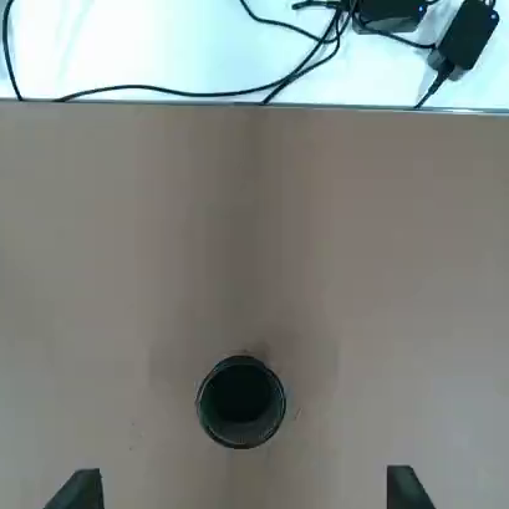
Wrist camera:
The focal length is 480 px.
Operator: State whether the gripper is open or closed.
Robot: The gripper is open.
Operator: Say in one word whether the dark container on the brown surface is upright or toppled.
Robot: Upright
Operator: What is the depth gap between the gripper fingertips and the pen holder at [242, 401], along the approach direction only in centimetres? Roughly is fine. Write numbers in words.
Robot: thirty-nine centimetres
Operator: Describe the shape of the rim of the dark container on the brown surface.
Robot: The rim is round.
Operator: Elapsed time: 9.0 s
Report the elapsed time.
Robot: The elapsed time is 9.0 s.
